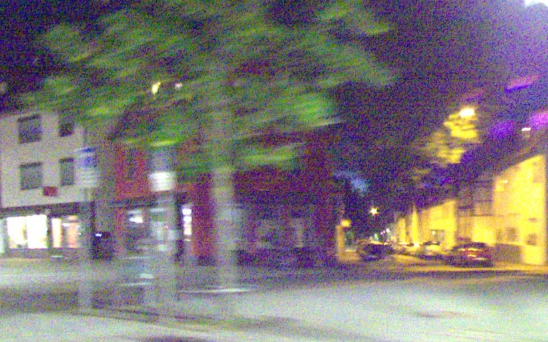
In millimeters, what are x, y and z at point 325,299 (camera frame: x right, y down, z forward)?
(1035, 2531, 13338)

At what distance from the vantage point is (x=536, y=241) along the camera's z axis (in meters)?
34.8

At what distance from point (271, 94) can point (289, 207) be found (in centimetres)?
2141

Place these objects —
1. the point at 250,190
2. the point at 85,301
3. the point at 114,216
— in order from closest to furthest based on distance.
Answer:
the point at 85,301, the point at 250,190, the point at 114,216

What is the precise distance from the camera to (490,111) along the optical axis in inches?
1154

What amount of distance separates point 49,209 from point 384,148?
803 inches

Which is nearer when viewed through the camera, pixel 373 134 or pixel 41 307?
pixel 41 307

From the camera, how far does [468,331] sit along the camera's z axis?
8427 mm

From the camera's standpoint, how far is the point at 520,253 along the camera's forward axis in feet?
123

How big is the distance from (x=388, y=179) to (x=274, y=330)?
2333cm

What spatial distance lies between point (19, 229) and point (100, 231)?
803 centimetres

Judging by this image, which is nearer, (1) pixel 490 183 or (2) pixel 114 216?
(2) pixel 114 216

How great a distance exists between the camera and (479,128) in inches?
1195

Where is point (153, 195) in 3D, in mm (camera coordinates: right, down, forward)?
(-5277, 1149, 31499)

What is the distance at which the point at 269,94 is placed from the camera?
11.8m

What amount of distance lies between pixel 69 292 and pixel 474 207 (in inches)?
1647

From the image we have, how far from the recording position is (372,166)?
3129 centimetres

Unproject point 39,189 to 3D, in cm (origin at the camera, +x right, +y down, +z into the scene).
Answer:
(-1365, 121, 4272)

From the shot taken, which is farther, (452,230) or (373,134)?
(452,230)

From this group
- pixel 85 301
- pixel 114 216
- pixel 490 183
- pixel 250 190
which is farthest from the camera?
pixel 490 183

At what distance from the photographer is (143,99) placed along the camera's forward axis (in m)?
12.7

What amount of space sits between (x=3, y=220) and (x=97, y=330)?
1502 inches

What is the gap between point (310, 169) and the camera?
3376 centimetres
